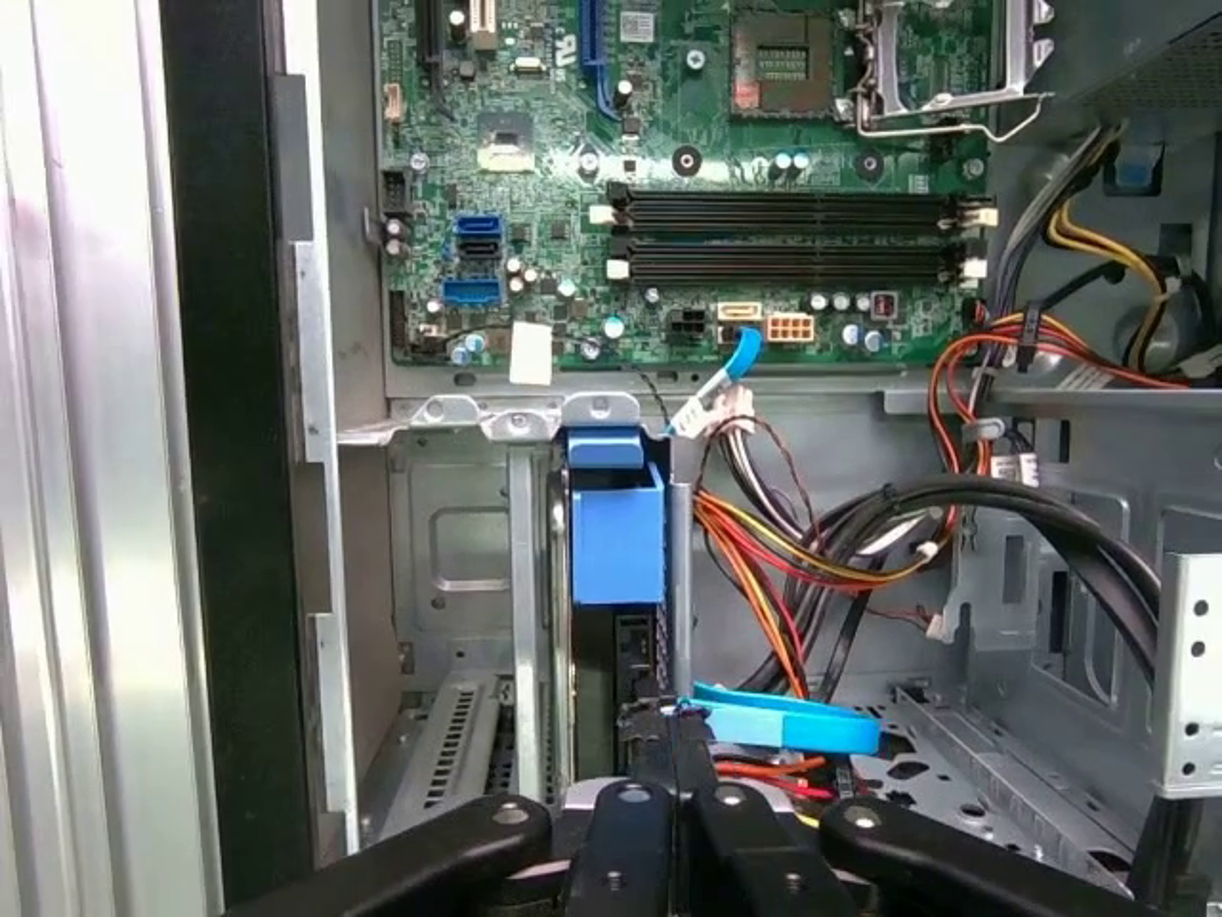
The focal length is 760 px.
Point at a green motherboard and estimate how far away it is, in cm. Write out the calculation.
Location: (638, 176)
Endpoints: (382, 184), (986, 184)
Apparent span = 986 − 382 = 604 px
Physical span ≈ 24.6 cm
Depth = focal length × physical span ÷ apparent span = 760 × 24.6 ÷ 604 = 31.0 cm
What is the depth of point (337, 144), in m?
0.249
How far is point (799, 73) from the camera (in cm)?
30.1
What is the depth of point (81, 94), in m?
0.300
